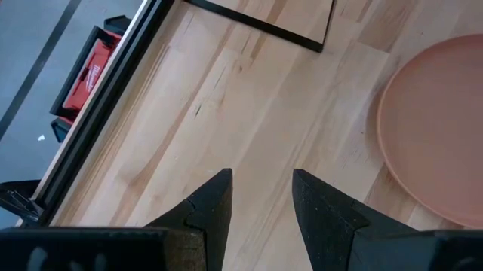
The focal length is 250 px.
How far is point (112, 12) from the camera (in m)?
1.41
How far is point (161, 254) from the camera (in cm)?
3.5
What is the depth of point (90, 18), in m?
1.43
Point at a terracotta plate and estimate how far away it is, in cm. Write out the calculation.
Location: (430, 114)
Edges: (430, 47), (430, 208)
Span in the image = 208 - 47 = 161 px
Physical span ≈ 16.4 cm
Distance = focal length · physical span / span in the image = 250 · 16.4 / 161 = 25.5 cm
